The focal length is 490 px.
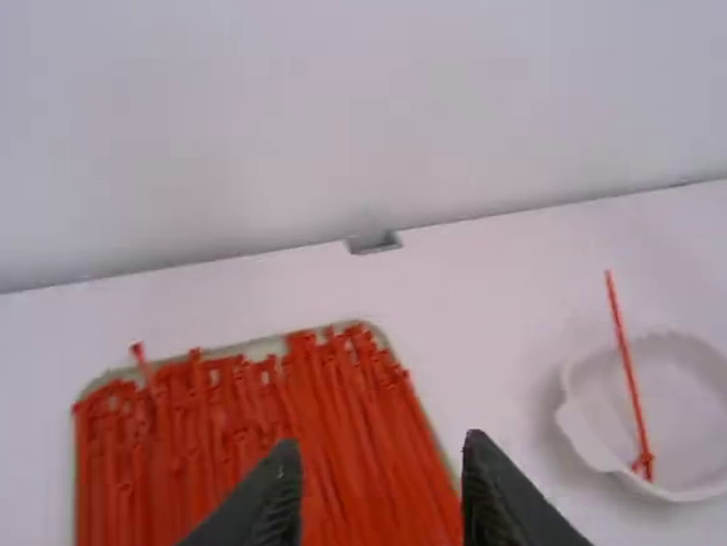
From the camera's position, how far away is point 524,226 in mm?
639

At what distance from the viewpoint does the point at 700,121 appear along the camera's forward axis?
711mm

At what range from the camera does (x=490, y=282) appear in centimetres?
55.0

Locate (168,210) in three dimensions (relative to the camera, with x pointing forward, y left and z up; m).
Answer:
(0.495, 0.195, 0.062)

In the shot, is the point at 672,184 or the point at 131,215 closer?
the point at 131,215

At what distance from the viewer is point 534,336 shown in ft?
1.62

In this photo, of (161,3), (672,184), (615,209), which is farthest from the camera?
(672,184)

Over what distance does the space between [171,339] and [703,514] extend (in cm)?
47.0

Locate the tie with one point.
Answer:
(628, 375)

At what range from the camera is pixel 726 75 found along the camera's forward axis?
66.6 cm

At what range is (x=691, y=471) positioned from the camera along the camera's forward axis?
395mm

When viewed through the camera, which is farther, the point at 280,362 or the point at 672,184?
the point at 672,184

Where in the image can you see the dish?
(583,404)

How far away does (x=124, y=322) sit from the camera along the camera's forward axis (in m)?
0.46

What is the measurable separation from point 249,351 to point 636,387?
0.37m

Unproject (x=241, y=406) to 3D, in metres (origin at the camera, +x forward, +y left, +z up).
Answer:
(0.393, 0.098, -0.108)

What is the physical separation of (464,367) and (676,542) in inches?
8.23

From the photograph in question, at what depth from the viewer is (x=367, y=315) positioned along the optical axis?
19.45 inches

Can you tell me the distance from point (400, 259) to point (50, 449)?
371mm
